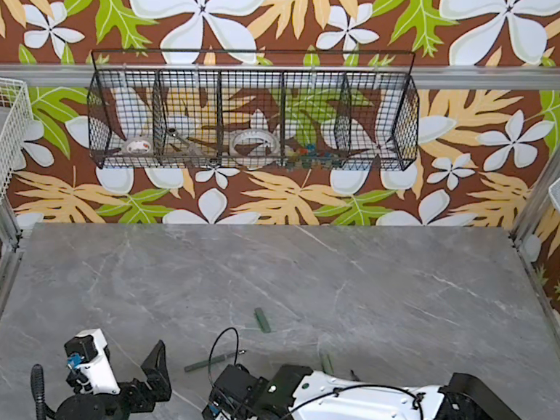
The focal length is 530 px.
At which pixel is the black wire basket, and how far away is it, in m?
(159, 110), 0.985 m
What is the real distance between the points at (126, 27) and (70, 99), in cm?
18.5
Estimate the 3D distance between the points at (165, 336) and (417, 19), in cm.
72.0
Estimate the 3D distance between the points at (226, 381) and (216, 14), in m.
0.601
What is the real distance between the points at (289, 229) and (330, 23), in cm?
47.4
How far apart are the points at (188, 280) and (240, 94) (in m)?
0.398
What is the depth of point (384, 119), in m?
0.993
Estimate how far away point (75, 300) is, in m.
1.122
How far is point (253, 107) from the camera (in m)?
0.993
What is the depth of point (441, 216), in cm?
124.0
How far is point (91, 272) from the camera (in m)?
1.165
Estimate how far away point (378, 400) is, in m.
0.565
